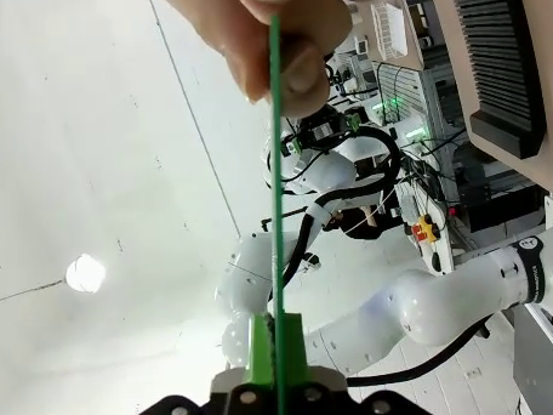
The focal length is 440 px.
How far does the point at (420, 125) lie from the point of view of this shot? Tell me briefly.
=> Around 1.74 m.
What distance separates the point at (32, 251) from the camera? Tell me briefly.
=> 5.23 m.
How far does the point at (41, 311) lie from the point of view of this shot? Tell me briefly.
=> 5.04 m.
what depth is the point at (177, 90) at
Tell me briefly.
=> About 4.85 m from the camera.
